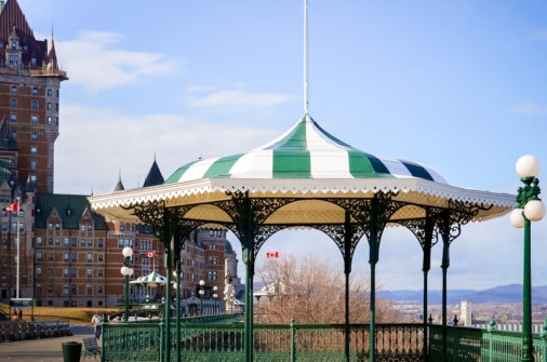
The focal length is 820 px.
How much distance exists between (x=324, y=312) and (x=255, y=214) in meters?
23.9

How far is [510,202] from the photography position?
17.1 meters

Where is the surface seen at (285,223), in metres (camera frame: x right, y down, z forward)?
(0.35, 1.17, 22.73)

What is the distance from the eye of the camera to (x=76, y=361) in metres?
22.4

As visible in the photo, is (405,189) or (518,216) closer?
(518,216)

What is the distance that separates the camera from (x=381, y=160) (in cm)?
1646

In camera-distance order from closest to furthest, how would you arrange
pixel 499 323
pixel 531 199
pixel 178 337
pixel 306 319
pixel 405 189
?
pixel 531 199
pixel 405 189
pixel 178 337
pixel 306 319
pixel 499 323

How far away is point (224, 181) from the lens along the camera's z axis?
14717 millimetres

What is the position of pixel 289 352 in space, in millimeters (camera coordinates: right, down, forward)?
(394, 4289, 20364)

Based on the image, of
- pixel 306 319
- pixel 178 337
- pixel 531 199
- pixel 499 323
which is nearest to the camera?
pixel 531 199

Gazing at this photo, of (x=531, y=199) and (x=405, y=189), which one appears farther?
(x=405, y=189)

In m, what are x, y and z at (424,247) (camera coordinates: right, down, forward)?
(3.43, 1.52, 18.46)

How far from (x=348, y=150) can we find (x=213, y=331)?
7.11m

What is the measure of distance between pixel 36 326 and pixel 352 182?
45041mm

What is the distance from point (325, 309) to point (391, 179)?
26.1 meters

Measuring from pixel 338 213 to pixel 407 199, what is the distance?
561 centimetres

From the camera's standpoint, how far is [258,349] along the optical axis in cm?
2097

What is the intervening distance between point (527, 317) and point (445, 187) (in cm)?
450

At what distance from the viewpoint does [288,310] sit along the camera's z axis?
4147cm

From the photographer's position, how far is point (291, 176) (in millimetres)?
15492

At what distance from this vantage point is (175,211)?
735 inches

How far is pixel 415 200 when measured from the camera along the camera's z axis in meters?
16.9
